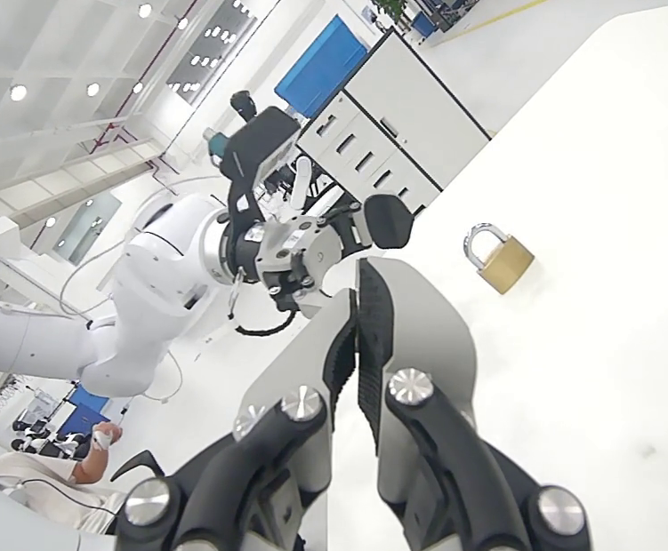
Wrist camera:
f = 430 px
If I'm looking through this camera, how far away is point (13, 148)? 497 centimetres.
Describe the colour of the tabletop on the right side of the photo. plain white
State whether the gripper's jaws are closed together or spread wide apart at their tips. closed together
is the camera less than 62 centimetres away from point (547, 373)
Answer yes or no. Yes.
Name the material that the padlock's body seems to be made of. brass
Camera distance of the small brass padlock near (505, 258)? 37 centimetres.
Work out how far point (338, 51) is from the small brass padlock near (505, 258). 231 centimetres.
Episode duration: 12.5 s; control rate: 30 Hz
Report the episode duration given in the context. 12.5 s
